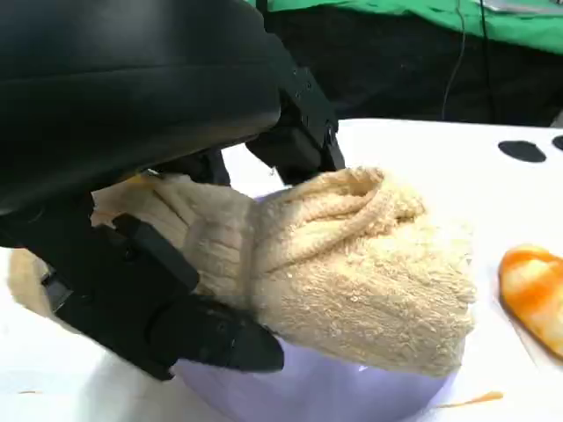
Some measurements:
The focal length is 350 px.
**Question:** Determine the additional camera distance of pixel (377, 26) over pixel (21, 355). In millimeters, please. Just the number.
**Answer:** 511

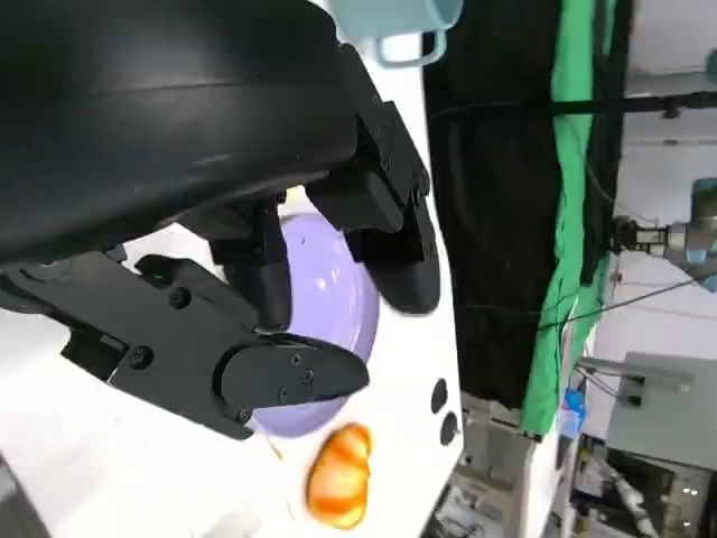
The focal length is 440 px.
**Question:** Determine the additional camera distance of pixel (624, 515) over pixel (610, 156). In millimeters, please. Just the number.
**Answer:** 1053

